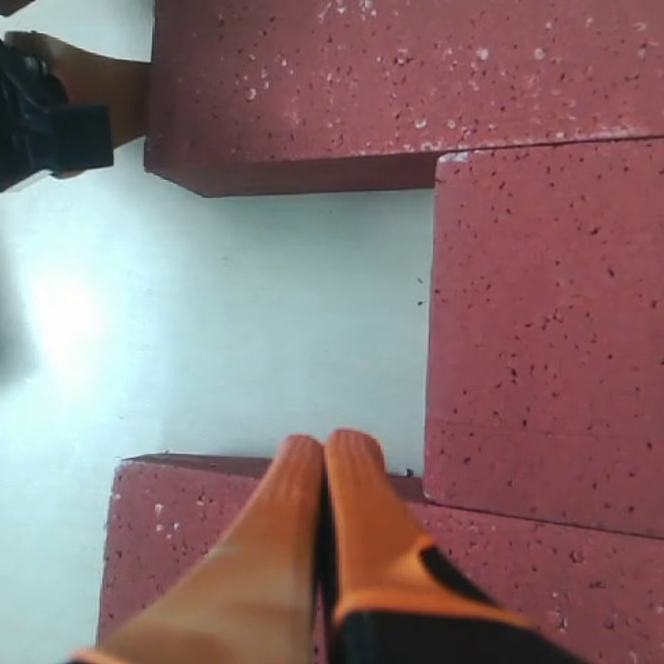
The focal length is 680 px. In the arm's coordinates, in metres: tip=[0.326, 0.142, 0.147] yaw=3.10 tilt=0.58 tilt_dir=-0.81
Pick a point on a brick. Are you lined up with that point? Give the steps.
Brick: at (619, 598)
Where the gripper would land: (465, 415)
Gap right in the picture ≈ 0.045 m
Gap up in the picture ≈ -0.048 m
Picture right, in the arm's axes = (cos(yaw), sin(yaw)) = (cos(3.10), sin(3.10)) = (-0.999, 0.042)
Picture up, in the arm's axes = (-sin(yaw), cos(yaw)) = (-0.042, -0.999)
Move = gap right * picture right + gap up * picture up = 0.045 * (-0.999, 0.042) + (-0.048) * (-0.042, -0.999) = (-0.043, 0.050) m
Goal = tip + move = (0.326, 0.142) + (-0.043, 0.050) = (0.283, 0.192) m
Distance to move = sqrt((-0.043)^2 + 0.050^2) = 0.066 m
Lined up (within 0.02 m)? 0.066 >= 0.02, so no
